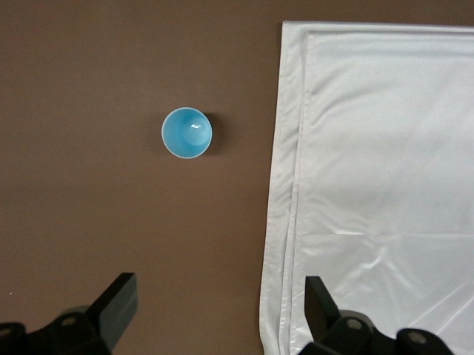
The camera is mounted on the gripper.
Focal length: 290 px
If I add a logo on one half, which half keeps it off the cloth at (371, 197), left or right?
left
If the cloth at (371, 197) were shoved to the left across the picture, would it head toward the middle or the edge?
the middle
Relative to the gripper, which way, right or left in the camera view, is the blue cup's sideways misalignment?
left
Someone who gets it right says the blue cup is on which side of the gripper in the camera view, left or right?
left
